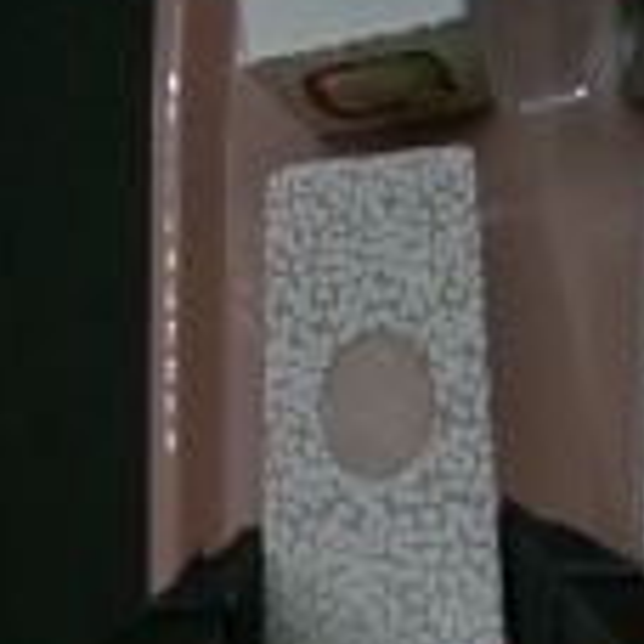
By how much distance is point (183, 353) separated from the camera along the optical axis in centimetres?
18.3

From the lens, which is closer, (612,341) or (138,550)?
(612,341)

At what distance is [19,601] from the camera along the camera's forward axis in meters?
0.198

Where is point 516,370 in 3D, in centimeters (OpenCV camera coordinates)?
(3.7, 0.7, 16.7)

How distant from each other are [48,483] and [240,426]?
0.047 m

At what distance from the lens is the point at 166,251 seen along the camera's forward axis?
0.604 ft

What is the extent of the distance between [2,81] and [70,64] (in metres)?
0.018

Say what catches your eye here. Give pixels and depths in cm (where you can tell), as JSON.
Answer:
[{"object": "pink plate", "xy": [556, 358], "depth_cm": 16.5}, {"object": "rice", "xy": [375, 426]}]

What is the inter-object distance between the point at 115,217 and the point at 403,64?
73 mm

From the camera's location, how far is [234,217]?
18.8 centimetres

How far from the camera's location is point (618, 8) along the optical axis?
162mm

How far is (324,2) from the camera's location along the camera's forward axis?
0.485 feet

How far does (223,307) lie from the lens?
187mm

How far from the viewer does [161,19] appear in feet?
0.617

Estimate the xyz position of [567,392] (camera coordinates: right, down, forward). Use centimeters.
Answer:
(4.6, 1.0, 16.4)

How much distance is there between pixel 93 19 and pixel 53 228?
1.38 inches
